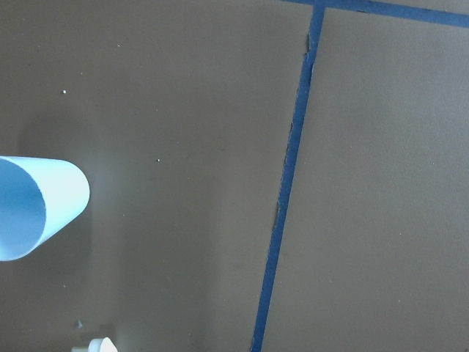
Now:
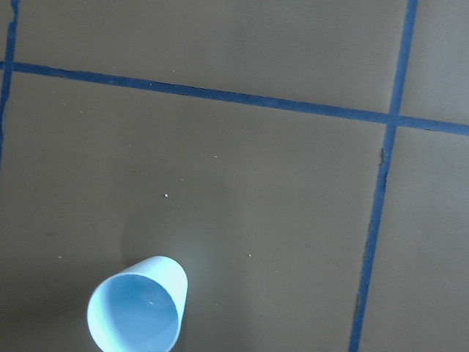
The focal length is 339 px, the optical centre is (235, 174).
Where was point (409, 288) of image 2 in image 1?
[334, 197]
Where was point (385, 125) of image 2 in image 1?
[312, 7]
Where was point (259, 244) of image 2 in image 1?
[168, 147]
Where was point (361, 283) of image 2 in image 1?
[282, 191]
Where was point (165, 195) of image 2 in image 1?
[64, 91]
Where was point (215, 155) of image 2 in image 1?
[118, 44]
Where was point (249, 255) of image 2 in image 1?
[158, 160]
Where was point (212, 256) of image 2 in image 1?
[117, 161]
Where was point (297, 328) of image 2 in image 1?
[212, 241]
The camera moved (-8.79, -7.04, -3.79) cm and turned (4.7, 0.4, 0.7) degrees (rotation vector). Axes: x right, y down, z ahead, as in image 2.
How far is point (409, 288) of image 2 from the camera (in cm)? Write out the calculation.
In image 1: (334, 197)
Lens distortion: small
Corrected for the turn = (334, 197) rotated by (-4.7, -0.4, -0.7) degrees = (333, 224)
Parallax in x = 333 - 409 = -76 px
Pixels from centre = 333 - 235 = 98 px
Depth = (focal length * move right - pixels from centre * move ahead) / parallax = (339 * (-8.79) - 98 * (-3.79)) / (-76) = (-2979.81 - (-371.42)) / (-76) = -2608.39 / (-76) = 34.3 cm
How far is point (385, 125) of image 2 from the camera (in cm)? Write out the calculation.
In image 1: (312, 7)
Lens distortion: small
Corrected for the turn = (312, 7) rotated by (-4.7, -0.4, -0.7) degrees = (305, 40)
Parallax in y = 40 - 125 = -85 px
Pixels from centre = 40 - 174 = -134 px
Depth = (focal length * move down - pixels from centre * move ahead) / parallax = (339 * (-7.04) - (-134) * (-3.79)) / (-85) = (-2386.56 - 507.86) / (-85) = -2894.42 / (-85) = 34.1 cm
